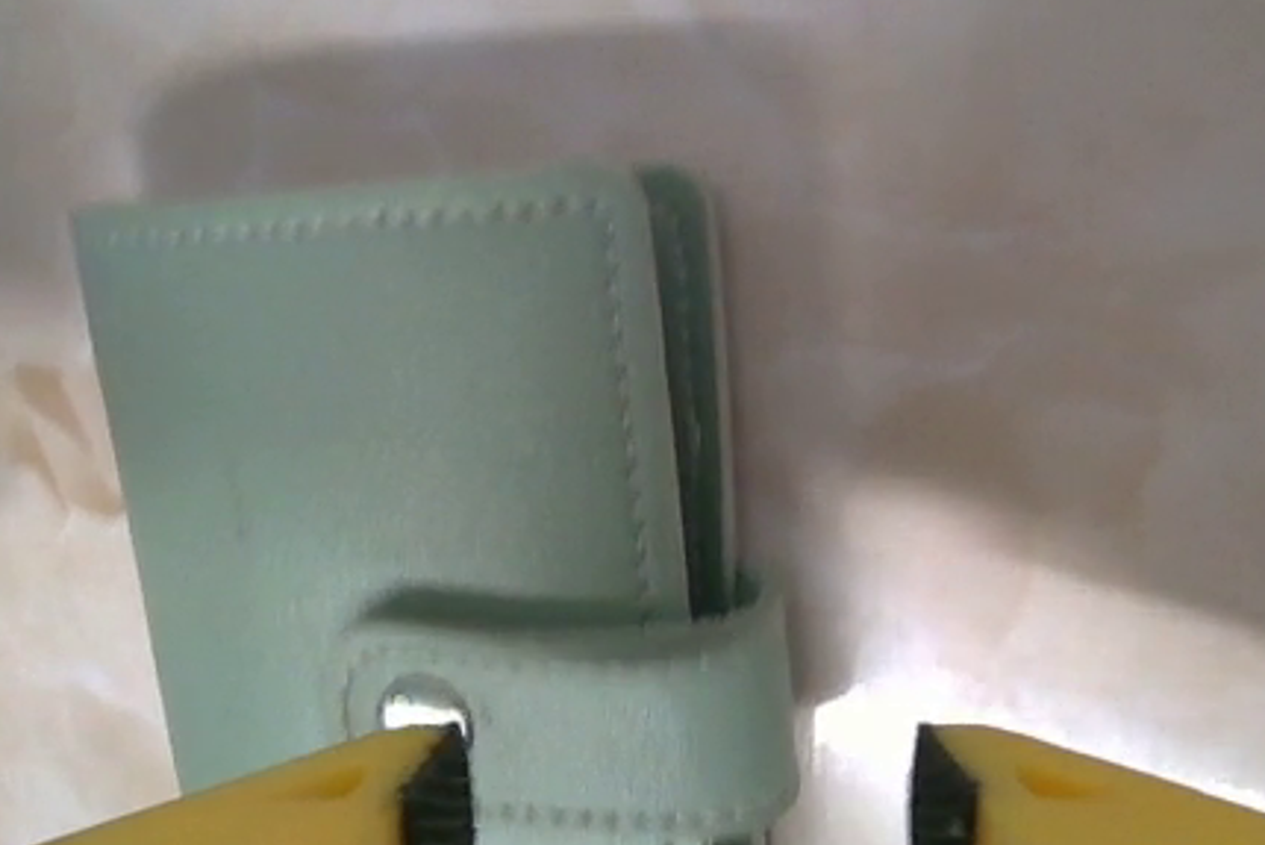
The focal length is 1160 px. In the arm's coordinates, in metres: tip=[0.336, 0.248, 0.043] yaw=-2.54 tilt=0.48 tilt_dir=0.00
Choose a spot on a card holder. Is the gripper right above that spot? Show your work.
Card holder: pixel (422, 410)
Going straight down, the gripper lands at: (748, 706)
Gap right in the picture ~ -0.033 m
Gap up in the picture ~ 0.024 m
Picture right, in the arm's axes = (cos(yaw), sin(yaw)) = (cos(-2.54), sin(-2.54)) = (-0.824, -0.566)
Picture up, in the arm's axes = (-sin(yaw), cos(yaw)) = (0.566, -0.824)
Move = gap right * picture right + gap up * picture up = -0.033 * (-0.824, -0.566) + 0.024 * (0.566, -0.824) = (0.041, -0.001) m
Target = tip + move = (0.336, 0.248) + (0.041, -0.001) = (0.377, 0.247) m
Distance to move = sqrt(0.041**2 + (-0.001)**2) = 0.041 m
Lined up (within 0.02 m)? 0.041 >= 0.02, so no
